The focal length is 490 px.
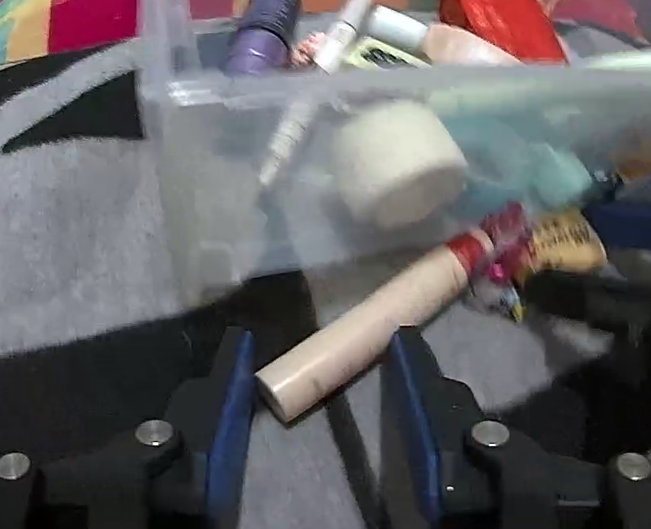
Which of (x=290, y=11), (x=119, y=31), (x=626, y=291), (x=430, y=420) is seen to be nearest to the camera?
(x=430, y=420)

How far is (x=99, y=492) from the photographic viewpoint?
0.06 metres

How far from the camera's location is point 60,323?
4.89 inches

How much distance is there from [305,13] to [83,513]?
237 millimetres

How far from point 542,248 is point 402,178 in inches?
2.42

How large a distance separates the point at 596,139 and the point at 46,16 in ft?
1.21

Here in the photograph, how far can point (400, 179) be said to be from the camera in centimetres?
12.0

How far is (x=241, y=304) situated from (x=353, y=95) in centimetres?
7.2

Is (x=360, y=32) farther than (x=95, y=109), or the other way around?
(x=360, y=32)

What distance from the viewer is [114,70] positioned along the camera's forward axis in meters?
0.18

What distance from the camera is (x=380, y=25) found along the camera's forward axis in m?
0.19

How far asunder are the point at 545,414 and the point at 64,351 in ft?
0.46

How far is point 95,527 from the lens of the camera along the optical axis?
0.187 ft

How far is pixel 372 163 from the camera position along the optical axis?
11.0 centimetres

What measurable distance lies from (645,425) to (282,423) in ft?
0.39

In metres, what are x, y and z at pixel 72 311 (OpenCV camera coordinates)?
(-0.073, 0.015, 0.127)

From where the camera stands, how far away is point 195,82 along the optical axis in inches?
3.07

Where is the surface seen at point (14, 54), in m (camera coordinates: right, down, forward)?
(-0.234, -0.150, 0.282)

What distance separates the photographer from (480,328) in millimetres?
145

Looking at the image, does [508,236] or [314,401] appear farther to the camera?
[508,236]

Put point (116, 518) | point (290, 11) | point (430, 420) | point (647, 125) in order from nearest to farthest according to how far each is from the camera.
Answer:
point (116, 518), point (430, 420), point (647, 125), point (290, 11)

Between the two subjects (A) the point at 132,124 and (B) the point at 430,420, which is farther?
(A) the point at 132,124

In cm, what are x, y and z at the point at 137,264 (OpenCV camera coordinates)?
(-5.6, 0.1, 13.8)
